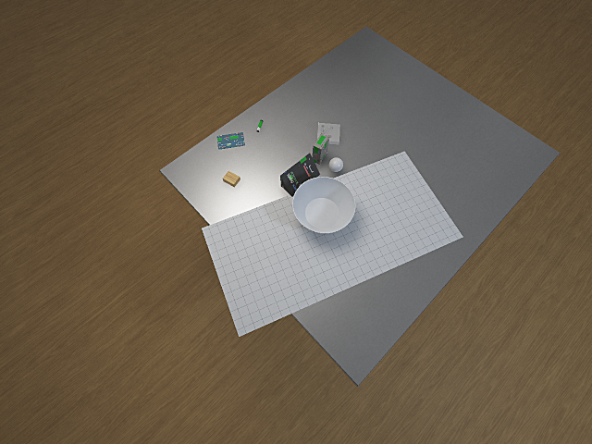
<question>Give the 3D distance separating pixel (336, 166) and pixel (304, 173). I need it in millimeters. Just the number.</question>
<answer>96</answer>
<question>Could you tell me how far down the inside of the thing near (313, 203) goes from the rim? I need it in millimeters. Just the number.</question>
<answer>59</answer>
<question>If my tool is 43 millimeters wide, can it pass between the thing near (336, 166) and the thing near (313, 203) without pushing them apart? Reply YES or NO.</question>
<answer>YES</answer>
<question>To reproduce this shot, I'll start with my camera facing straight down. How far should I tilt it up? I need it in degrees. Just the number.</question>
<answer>24</answer>
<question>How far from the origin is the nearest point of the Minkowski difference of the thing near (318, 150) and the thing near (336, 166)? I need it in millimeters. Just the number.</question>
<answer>28</answer>
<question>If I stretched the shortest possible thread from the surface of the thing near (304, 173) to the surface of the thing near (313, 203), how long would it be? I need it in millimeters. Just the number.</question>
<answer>41</answer>
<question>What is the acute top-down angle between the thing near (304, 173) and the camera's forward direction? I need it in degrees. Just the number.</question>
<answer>47</answer>
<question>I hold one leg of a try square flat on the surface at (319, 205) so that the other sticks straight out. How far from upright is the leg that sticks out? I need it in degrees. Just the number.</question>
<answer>0</answer>
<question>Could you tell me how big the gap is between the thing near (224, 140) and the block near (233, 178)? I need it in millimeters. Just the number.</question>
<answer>96</answer>
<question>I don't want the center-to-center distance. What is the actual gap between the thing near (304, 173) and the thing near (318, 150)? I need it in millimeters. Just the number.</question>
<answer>15</answer>
